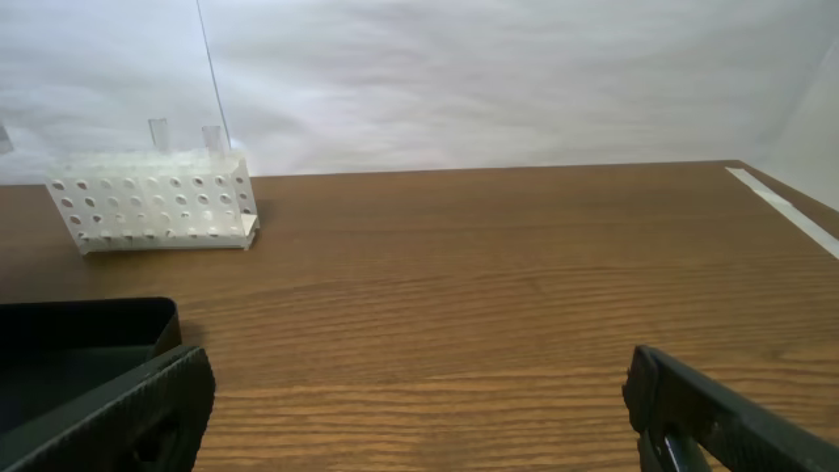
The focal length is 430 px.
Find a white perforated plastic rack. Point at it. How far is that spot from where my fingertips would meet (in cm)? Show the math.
Where the fingertips would meet: at (421, 367), depth ≈ 9.8 cm
White perforated plastic rack: at (140, 201), depth ≈ 42.1 cm
Ahead = object depth − fingertip depth = 42.1 − 9.8 = 32.3 cm
Right of the fingertips ≈ -27.7 cm
Down from the fingertips ≈ -6.8 cm
Straight-line distance = √(ahead² + right² + down²) = √(32.3² + (-27.7)² + (-6.8)²) = 43.1 cm
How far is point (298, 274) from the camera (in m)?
0.42
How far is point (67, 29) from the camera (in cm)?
49.8
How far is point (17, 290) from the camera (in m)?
0.40
